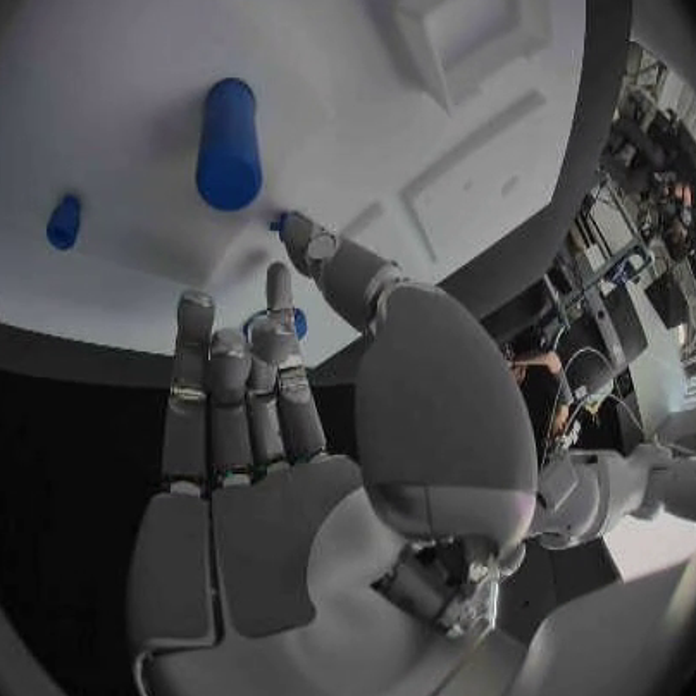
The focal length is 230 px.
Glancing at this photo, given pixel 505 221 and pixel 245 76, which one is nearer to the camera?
pixel 245 76

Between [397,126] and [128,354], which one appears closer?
[397,126]

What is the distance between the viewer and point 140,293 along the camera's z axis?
0.111m

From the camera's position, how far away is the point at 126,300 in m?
0.108

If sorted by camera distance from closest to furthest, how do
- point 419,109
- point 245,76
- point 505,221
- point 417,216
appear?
point 245,76 < point 419,109 < point 417,216 < point 505,221

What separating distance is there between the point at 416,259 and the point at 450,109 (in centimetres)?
13.9

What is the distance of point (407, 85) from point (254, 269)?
0.126 meters

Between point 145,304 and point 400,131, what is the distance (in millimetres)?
182

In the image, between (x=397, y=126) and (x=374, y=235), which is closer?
(x=397, y=126)

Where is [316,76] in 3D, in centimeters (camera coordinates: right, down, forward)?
(-1.1, -8.3, 6.3)

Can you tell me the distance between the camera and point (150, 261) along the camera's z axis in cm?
8.8

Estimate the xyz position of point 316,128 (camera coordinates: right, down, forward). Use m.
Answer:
(-0.013, -0.077, 0.083)

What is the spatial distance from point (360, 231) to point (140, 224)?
12.9 centimetres

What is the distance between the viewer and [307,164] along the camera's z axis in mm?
97

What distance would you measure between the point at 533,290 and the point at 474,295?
1184 millimetres

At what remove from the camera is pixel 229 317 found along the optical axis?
7.03 inches

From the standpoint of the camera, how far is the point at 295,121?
76 mm

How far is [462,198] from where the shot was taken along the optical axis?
0.479 feet

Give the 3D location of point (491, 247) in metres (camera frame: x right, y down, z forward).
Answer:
(0.186, -0.099, 0.254)

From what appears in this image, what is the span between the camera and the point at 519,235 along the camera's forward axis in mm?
256

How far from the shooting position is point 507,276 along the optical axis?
38.9 centimetres

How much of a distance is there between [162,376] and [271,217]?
0.230 meters

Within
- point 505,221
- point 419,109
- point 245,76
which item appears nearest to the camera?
point 245,76
